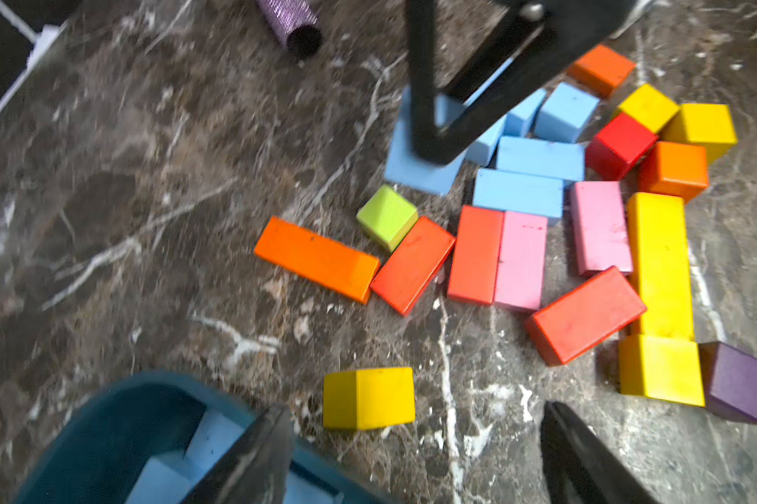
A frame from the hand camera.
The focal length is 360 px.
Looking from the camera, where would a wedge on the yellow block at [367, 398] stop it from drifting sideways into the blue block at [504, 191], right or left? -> right
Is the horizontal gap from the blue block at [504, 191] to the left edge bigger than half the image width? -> yes
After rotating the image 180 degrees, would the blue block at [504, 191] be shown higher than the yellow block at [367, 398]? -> no
